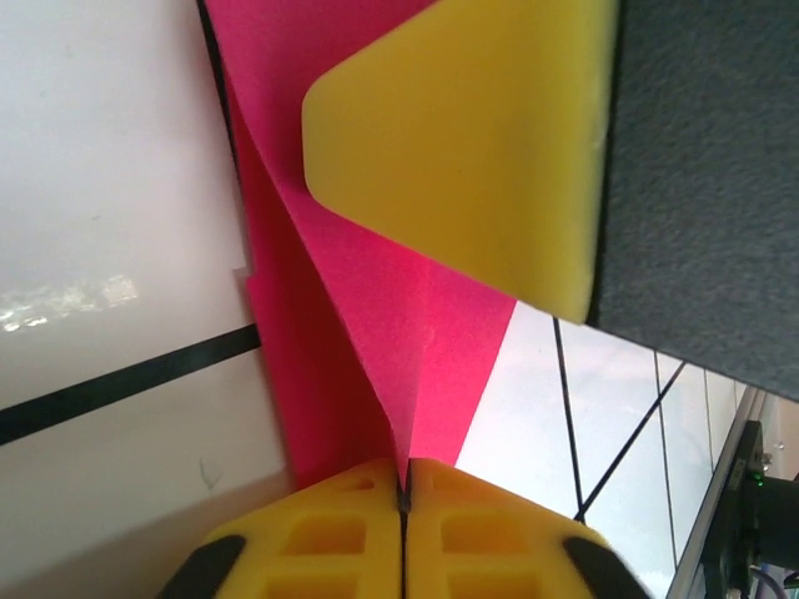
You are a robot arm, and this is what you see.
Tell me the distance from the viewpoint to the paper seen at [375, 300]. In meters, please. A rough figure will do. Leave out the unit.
0.09

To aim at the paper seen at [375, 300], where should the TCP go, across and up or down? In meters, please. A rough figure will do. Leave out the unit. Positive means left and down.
0.01, -0.03

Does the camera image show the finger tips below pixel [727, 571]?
no

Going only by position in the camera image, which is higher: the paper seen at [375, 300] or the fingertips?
the paper seen at [375, 300]

